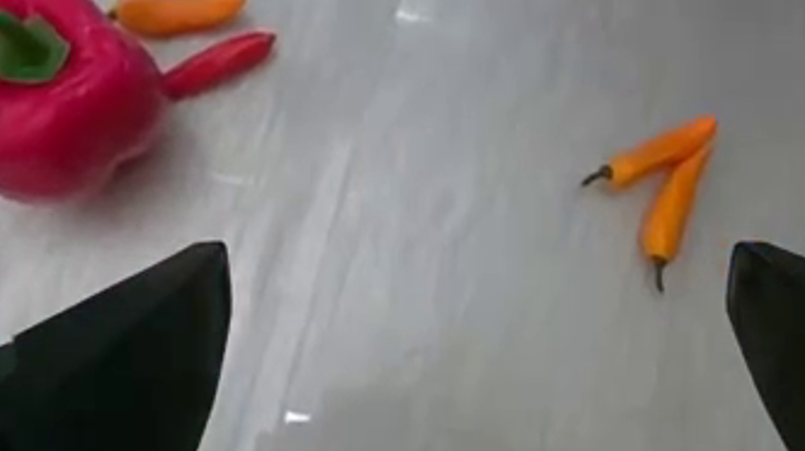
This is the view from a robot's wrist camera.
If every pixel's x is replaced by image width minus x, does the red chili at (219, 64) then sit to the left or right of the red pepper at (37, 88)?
Left
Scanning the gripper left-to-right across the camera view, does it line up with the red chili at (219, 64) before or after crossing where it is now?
Before
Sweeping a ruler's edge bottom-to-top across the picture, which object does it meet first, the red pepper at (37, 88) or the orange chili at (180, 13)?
The red pepper
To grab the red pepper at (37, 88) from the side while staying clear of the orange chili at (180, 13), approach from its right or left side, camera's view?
Left
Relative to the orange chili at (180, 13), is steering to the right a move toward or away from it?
Away from
